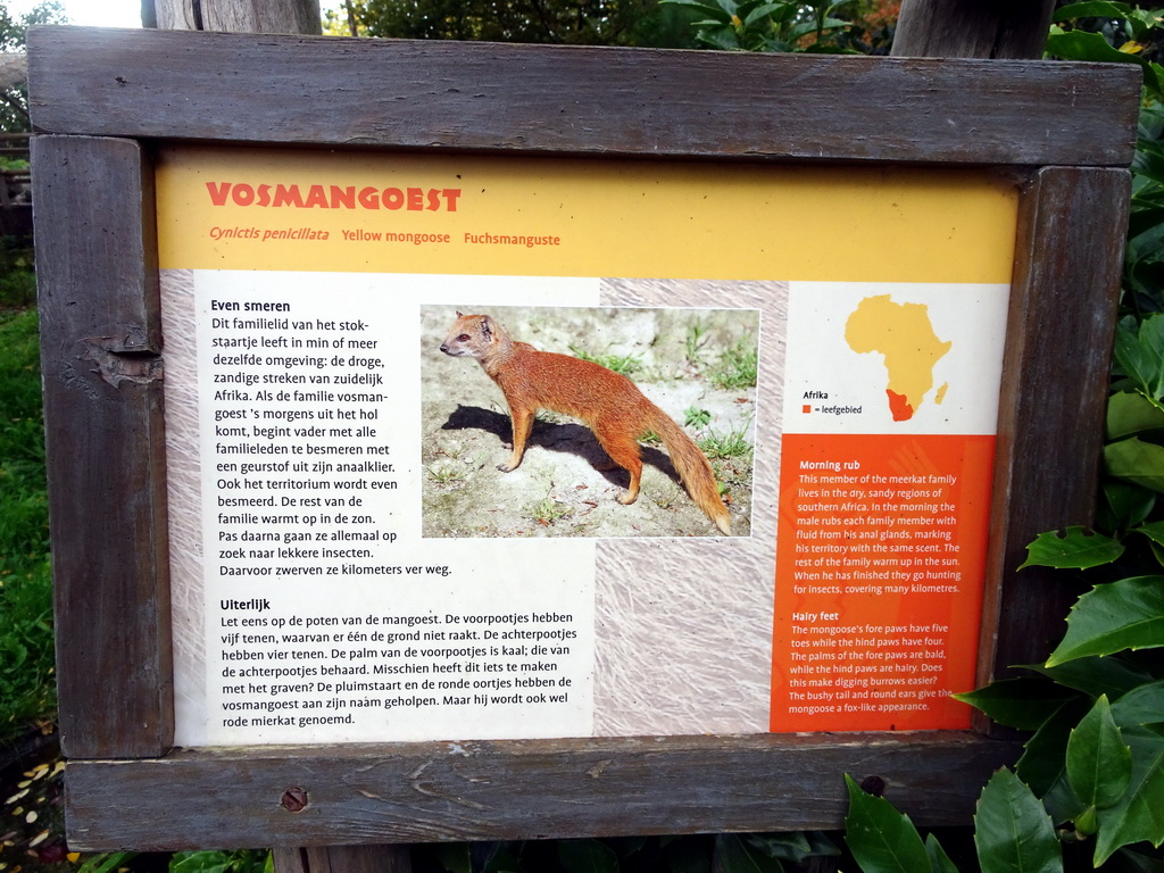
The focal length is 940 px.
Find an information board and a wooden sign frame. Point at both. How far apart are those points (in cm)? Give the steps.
Information board: pixel (583, 573), depth ≈ 67.9 cm
Wooden sign frame: pixel (526, 117), depth ≈ 63.5 cm
Difference in the image plane ≈ 31.7 cm
Depth difference = 67.9 - 63.5 = 4.4 cm
Total distance = sqrt(difference in the image plane^2 + depth difference^2) = sqrt(31.7^2 + 4.4^2) = 32.0 cm
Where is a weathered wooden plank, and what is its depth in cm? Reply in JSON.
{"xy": [575, 100], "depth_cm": 63.6}
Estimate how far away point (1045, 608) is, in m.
0.683
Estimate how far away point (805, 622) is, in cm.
69.4
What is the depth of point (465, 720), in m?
0.684
